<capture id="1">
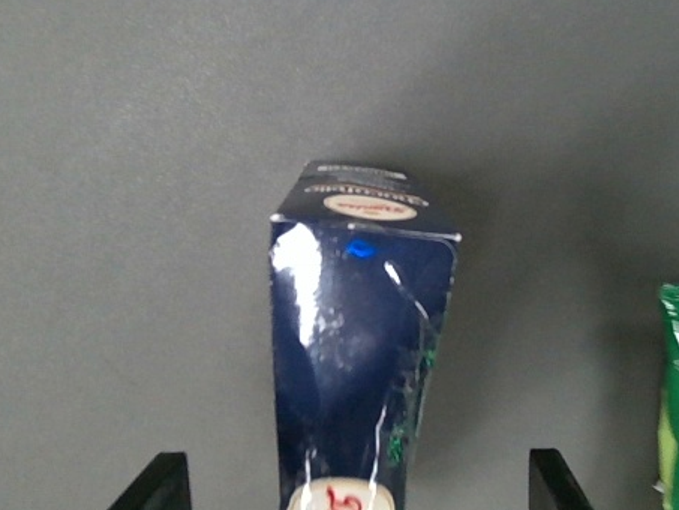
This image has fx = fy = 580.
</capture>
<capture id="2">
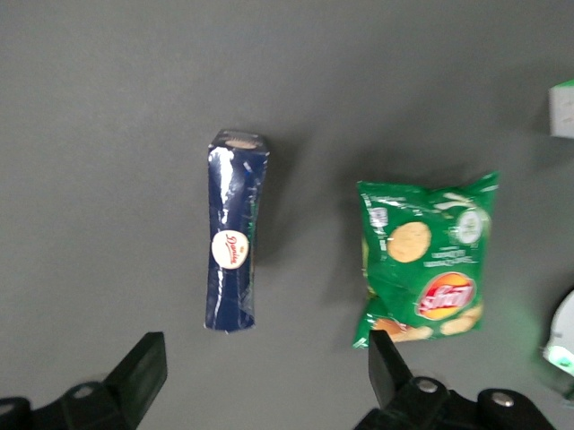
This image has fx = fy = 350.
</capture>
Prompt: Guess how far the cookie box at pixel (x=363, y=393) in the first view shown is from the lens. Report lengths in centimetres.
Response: 11.8 cm

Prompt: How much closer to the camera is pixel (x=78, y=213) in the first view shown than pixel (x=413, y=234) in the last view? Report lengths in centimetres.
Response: 6.7 cm

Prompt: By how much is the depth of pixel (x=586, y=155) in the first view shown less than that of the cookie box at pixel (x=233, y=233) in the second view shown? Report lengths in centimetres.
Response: 3.7 cm

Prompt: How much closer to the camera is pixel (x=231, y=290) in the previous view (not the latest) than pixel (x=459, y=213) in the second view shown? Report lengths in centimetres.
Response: 6.7 cm

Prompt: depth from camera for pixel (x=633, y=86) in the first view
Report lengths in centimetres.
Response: 21.2 cm

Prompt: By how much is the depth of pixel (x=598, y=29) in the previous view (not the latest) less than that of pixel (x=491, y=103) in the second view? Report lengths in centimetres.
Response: 13.6 cm

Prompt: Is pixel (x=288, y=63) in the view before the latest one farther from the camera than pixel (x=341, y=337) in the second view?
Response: No

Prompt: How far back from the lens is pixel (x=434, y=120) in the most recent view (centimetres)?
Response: 34.3 cm

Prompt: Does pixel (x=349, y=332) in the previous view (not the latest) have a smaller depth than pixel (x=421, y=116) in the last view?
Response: Yes

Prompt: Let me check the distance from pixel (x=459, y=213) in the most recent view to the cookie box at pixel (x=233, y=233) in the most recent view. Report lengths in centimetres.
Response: 20.2 cm

